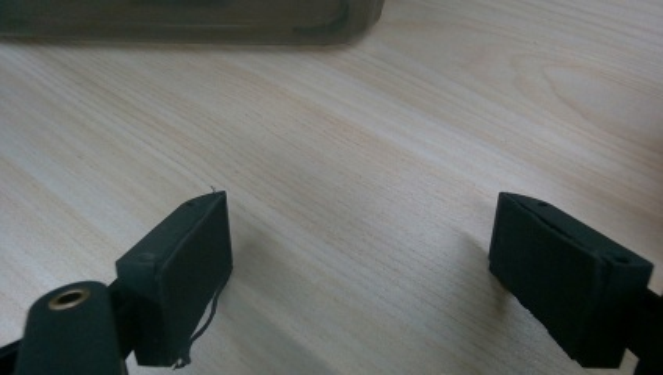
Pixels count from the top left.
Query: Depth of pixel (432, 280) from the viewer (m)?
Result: 0.100 m
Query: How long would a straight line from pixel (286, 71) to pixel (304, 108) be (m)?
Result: 0.022 m
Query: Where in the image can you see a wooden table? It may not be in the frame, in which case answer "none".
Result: (405, 133)
